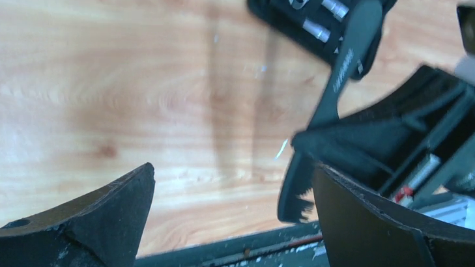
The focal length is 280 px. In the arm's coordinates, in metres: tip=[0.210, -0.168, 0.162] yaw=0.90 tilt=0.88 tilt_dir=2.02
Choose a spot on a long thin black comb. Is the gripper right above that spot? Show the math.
Long thin black comb: at (327, 112)
Where the gripper would land: (159, 137)
Error right in the image ≈ 0.102 m
Error up in the image ≈ 0.030 m
Image right, in the arm's axes = (cos(yaw), sin(yaw)) = (cos(0.90), sin(0.90)) = (0.622, 0.783)
Image up, in the arm's axes = (-sin(yaw), cos(yaw)) = (-0.783, 0.622)
Move = error right × image right + error up × image up = 0.102 × (0.622, 0.783) + 0.030 × (-0.783, 0.622) = (0.040, 0.099) m
New position = tip + move = (0.210, -0.168) + (0.040, 0.099) = (0.250, -0.069) m
Distance to move = √(0.040² + 0.099²) = 0.107 m
Lined up (within 0.02 m)? 0.107 ≥ 0.02, so no
